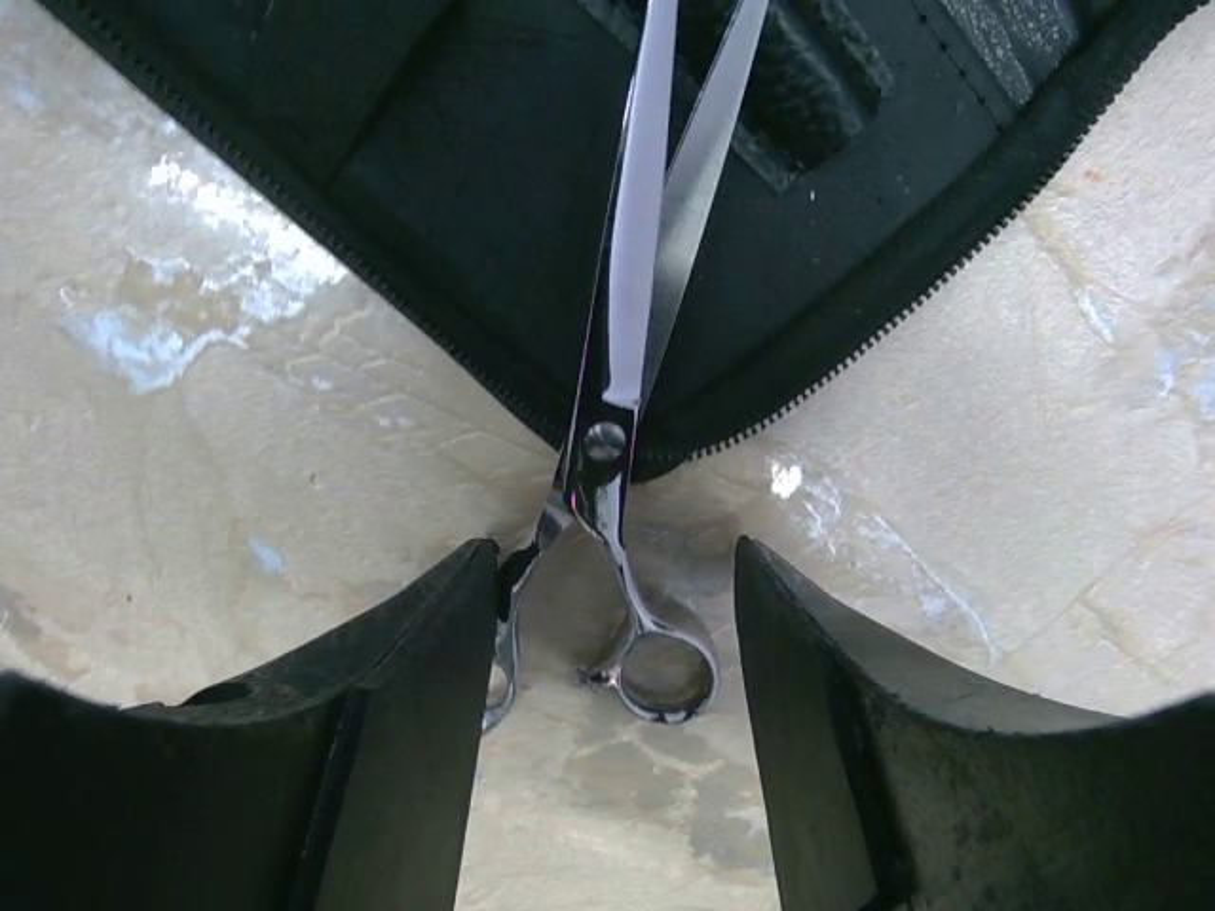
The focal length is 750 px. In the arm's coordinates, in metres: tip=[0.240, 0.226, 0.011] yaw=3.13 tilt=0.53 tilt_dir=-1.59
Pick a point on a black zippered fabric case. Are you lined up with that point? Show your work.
Black zippered fabric case: pixel (431, 137)
Spot straight below the gripper: (615, 556)
Error right in the image ≈ -0.028 m
Error up in the image ≈ 0.076 m
Image right, in the arm's axes = (cos(yaw), sin(yaw)) = (cos(3.13), sin(3.13)) = (-1.000, 0.012)
Image up, in the arm's axes = (-sin(yaw), cos(yaw)) = (-0.012, -1.000)
Move = error right * image right + error up * image up = -0.028 * (-1.000, 0.012) + 0.076 * (-0.012, -1.000) = (0.027, -0.076) m
New position = tip + move = (0.240, 0.226) + (0.027, -0.076) = (0.267, 0.150) m
Distance to move = sqrt(0.027^2 + (-0.076)^2) = 0.081 m
Lined up (within 0.02 m)? 0.081 >= 0.02, so no
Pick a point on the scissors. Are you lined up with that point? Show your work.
Scissors: pixel (659, 207)
Spot straight below the gripper: (615, 556)
Error right in the image ≈ 0.006 m
Error up in the image ≈ 0.066 m
Image right, in the arm's axes = (cos(yaw), sin(yaw)) = (cos(3.13), sin(3.13)) = (-1.000, 0.012)
Image up, in the arm's axes = (-sin(yaw), cos(yaw)) = (-0.012, -1.000)
Move = error right * image right + error up * image up = 0.006 * (-1.000, 0.012) + 0.066 * (-0.012, -1.000) = (-0.007, -0.066) m
New position = tip + move = (0.240, 0.226) + (-0.007, -0.066) = (0.233, 0.160) m
Distance to move = sqrt((-0.007)^2 + (-0.066)^2) = 0.066 m
Lined up (within 0.02 m)? 0.066 >= 0.02, so no
